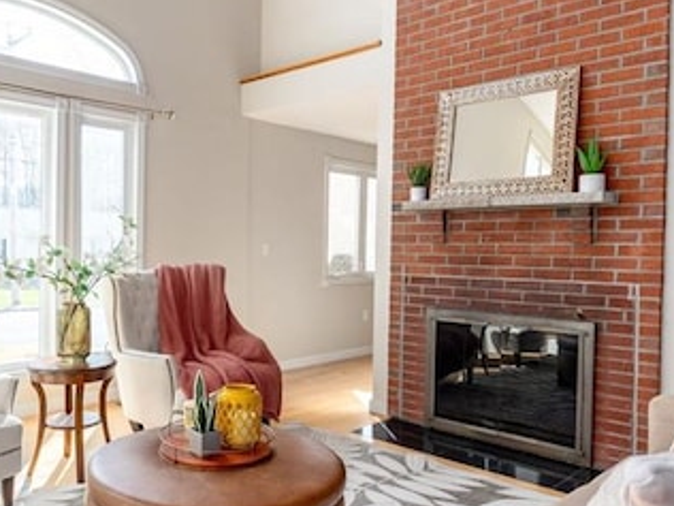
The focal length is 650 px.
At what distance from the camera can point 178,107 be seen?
486 cm

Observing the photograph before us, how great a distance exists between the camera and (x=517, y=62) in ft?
13.0

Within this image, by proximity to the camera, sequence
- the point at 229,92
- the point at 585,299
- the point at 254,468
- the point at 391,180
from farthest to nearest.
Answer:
the point at 229,92
the point at 391,180
the point at 585,299
the point at 254,468

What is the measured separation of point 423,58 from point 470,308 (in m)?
1.58

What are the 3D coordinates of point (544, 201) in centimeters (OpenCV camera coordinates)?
(105, -26, 370)

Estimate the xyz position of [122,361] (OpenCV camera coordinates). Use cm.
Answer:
(-114, 58, 329)

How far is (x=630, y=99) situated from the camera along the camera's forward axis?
360cm

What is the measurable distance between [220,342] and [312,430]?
77cm

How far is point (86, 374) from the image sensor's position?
2.88m

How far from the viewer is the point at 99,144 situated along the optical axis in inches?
172

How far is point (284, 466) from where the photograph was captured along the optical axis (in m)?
1.98

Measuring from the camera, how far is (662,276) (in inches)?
139

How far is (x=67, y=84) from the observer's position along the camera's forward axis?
4062 mm

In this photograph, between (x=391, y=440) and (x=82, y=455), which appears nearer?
(x=82, y=455)

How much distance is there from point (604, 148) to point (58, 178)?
10.4 feet

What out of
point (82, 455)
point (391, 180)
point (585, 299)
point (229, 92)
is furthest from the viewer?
point (229, 92)

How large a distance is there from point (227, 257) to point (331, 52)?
1.81 m

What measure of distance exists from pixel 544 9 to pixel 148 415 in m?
3.05

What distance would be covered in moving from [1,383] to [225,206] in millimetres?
2911

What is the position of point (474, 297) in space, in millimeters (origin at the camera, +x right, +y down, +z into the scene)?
(775, 269, 4074)

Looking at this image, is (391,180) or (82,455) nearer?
(82,455)

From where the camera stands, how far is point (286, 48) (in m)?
5.52

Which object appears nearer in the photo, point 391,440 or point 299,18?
point 391,440
